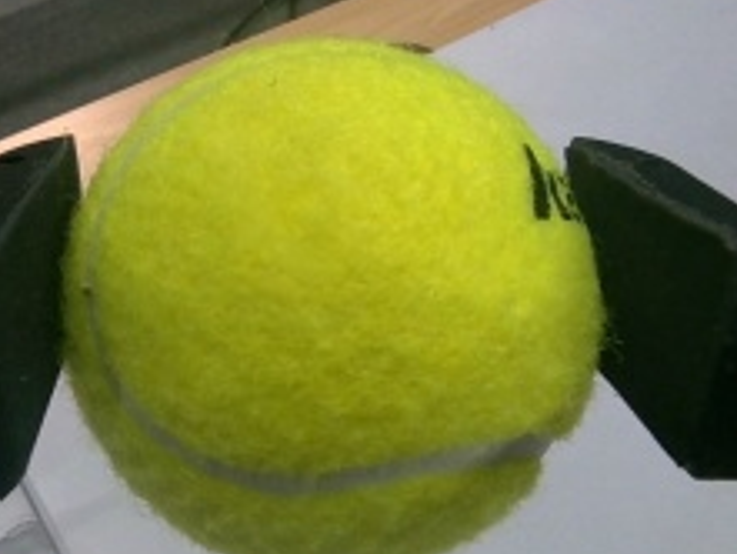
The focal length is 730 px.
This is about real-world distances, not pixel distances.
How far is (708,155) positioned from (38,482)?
39.3cm

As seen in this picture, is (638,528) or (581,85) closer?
(638,528)

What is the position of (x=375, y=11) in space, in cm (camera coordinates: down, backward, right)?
(-19.4, -52.9, 0.4)

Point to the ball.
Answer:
(325, 302)

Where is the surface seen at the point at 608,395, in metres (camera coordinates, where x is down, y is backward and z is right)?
(0.051, -0.331, 0.103)

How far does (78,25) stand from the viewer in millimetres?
1540

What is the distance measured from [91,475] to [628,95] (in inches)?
14.89

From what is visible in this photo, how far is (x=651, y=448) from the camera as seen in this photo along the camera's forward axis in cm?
32.0

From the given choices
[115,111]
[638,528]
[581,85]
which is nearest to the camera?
[638,528]

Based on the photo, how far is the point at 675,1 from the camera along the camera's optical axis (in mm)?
535

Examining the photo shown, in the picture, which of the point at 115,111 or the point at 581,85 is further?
the point at 581,85

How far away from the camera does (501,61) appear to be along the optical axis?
46.9 centimetres

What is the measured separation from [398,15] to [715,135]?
0.225 meters

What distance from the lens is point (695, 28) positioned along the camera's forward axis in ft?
1.700

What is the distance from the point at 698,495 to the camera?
1.017ft

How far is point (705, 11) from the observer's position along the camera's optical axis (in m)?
0.532

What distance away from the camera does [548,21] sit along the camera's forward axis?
0.503 meters

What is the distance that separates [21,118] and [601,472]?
1.343 meters
